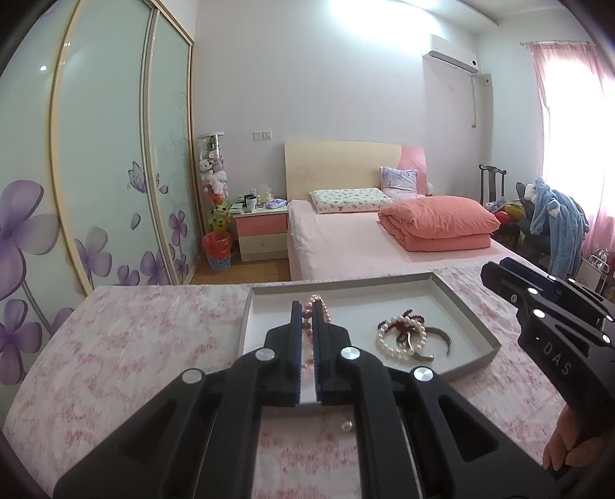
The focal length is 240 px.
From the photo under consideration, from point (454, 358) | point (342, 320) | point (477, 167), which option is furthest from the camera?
point (477, 167)

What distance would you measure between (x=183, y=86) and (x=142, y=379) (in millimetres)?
2275

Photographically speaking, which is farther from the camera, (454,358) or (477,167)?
(477,167)

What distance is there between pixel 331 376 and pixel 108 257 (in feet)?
3.948

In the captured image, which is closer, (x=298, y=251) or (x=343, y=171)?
(x=298, y=251)

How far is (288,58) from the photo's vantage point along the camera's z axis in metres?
1.690

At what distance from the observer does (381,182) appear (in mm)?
2182

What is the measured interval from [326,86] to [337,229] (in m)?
1.454

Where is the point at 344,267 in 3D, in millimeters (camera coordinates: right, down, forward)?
(180, 80, 1112)

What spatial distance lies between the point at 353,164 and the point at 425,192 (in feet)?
2.764

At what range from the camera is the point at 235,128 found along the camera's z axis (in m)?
1.919

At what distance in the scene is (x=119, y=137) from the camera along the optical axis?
2.783ft

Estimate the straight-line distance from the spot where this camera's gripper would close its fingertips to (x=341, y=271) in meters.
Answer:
0.959

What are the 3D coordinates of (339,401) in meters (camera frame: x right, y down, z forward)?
(0.011, 0.051, 0.067)

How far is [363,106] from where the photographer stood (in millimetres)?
1965

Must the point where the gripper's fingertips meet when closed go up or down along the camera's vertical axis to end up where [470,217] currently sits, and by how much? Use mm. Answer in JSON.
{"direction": "up", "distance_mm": 230}

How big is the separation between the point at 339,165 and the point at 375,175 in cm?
38.2

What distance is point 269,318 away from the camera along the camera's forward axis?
13.53 inches

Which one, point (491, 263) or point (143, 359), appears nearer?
point (491, 263)

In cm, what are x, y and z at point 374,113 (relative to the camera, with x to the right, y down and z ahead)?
(68.3, -137.0, 200.4)

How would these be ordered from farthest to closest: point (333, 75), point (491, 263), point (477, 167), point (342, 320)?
point (477, 167) > point (333, 75) > point (342, 320) > point (491, 263)

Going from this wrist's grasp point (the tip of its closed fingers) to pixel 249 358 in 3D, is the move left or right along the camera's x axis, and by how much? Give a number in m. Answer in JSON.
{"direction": "left", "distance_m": 0.020}

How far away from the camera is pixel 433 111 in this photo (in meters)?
2.029

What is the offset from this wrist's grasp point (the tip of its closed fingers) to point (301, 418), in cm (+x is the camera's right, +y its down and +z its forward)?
(-0.5, 13.8, 6.7)

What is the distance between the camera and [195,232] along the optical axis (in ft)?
6.689

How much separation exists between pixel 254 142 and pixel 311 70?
92.1 centimetres

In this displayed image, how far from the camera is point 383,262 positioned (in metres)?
1.134
